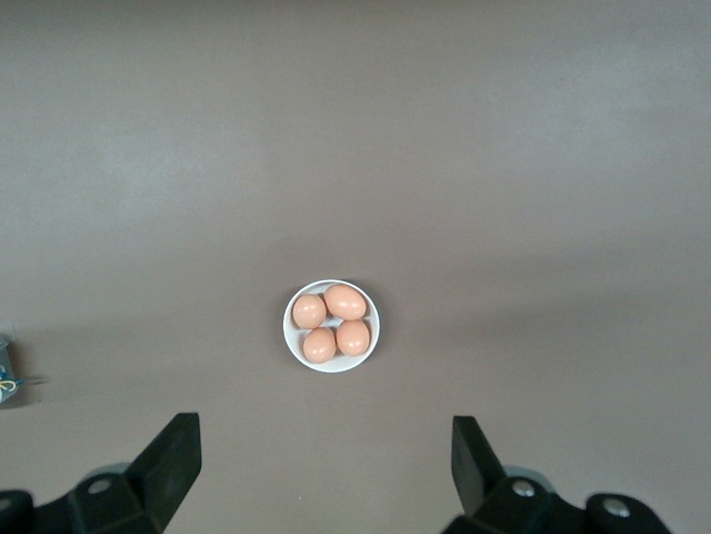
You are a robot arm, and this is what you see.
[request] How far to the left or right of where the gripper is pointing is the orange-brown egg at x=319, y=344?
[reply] 33 mm to the left.
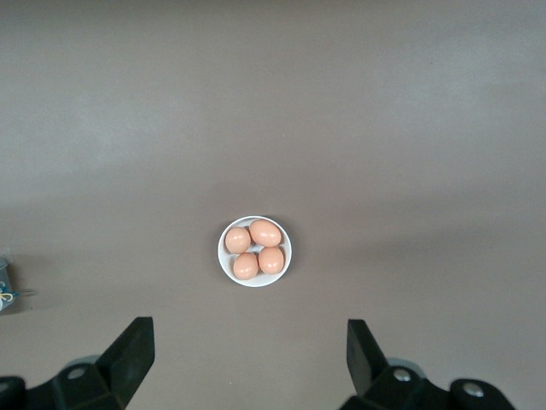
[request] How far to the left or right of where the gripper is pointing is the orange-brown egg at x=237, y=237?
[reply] 46 mm to the left.
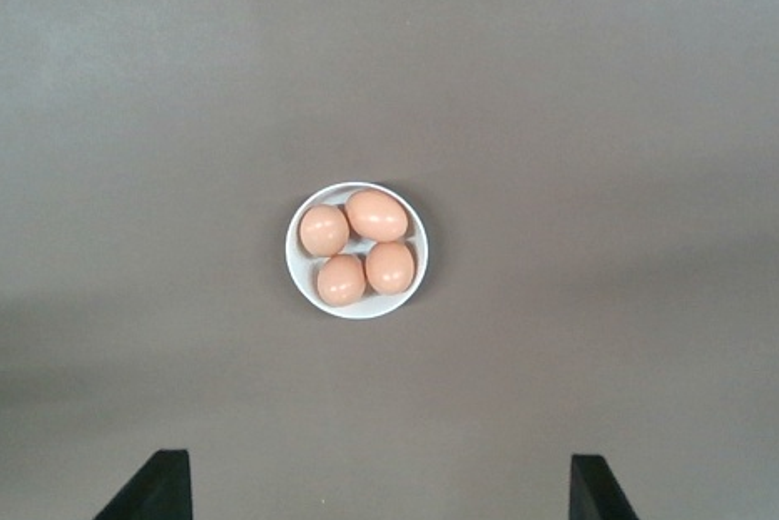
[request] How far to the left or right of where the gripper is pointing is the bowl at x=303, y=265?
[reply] 93 mm to the left.
